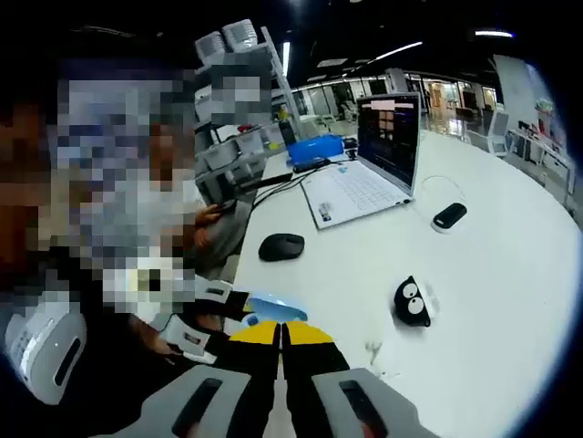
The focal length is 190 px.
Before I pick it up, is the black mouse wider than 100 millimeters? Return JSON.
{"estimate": false}
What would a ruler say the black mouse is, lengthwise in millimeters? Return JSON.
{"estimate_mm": 93}
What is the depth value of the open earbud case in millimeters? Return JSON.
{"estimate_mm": 133}
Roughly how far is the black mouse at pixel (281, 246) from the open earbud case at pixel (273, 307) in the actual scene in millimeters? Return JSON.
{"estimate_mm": 249}
